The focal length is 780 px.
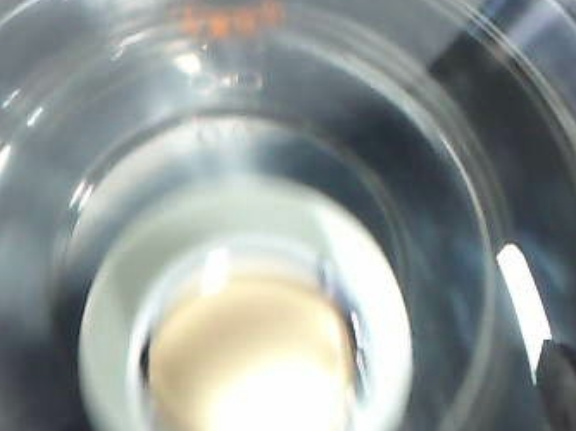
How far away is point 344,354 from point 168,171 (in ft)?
0.56

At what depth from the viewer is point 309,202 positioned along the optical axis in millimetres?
165

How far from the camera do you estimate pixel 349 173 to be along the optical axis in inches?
11.97

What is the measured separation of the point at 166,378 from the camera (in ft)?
0.47

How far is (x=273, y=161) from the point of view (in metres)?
0.31

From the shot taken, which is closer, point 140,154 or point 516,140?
point 516,140

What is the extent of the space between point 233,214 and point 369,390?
50 millimetres

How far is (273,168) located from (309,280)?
164 mm

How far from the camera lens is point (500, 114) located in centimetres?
24.0

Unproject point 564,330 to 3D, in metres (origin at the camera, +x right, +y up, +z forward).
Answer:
(0.083, -0.034, 0.240)

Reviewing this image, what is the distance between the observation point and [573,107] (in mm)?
217

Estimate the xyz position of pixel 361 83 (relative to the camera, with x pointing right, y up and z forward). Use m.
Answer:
(0.027, 0.048, 0.283)

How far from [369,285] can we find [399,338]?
0.01 metres

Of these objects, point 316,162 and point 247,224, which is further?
point 316,162

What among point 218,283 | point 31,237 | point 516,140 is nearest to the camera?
point 218,283

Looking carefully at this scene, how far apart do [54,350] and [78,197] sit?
5.8 centimetres

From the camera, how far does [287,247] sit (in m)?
0.15

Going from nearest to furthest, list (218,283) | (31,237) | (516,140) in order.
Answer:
(218,283) → (516,140) → (31,237)

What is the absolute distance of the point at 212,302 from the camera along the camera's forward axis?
0.14 metres

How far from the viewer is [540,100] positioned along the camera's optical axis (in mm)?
222

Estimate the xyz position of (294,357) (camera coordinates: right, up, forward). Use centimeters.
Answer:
(0.1, -2.6, 14.4)

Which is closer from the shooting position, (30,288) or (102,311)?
(102,311)
